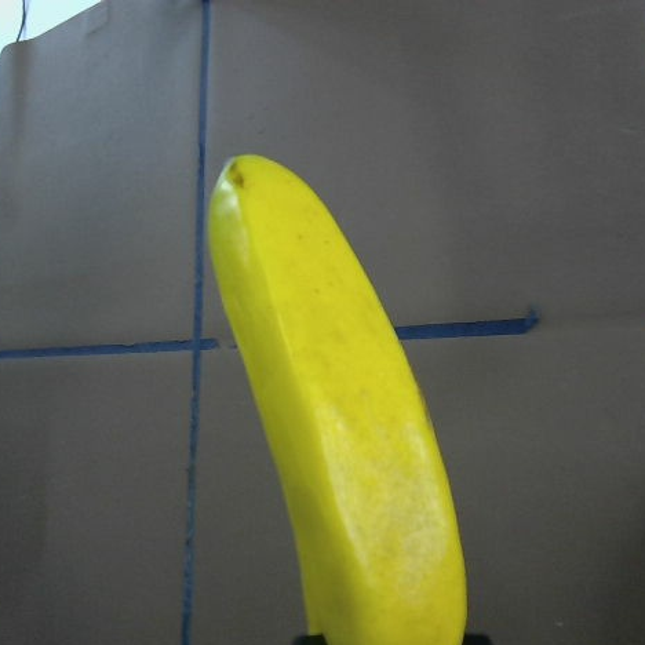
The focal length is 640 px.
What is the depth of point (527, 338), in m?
0.413
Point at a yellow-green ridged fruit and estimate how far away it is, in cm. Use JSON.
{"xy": [349, 430], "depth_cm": 12.4}
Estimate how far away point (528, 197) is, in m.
0.424
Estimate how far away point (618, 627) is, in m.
0.366
